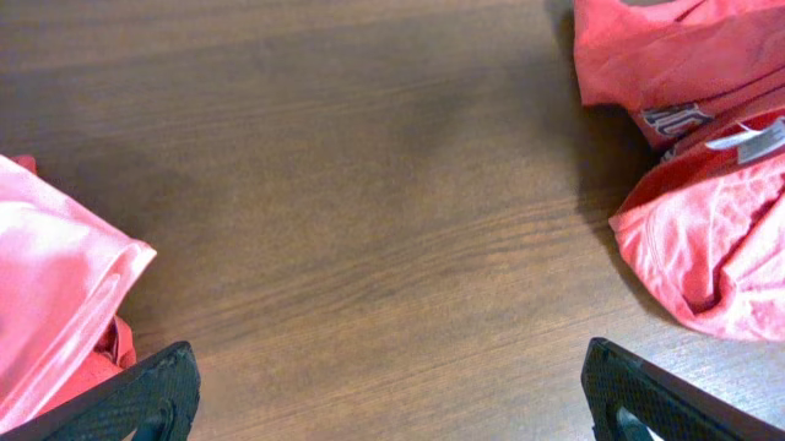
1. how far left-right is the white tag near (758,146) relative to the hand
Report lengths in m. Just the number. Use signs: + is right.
+0.258
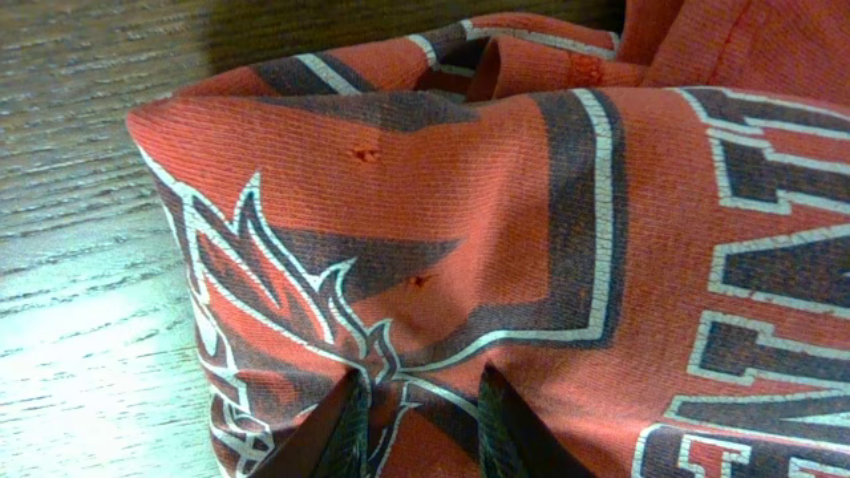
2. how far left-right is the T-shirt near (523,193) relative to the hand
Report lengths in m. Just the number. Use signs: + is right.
+0.017
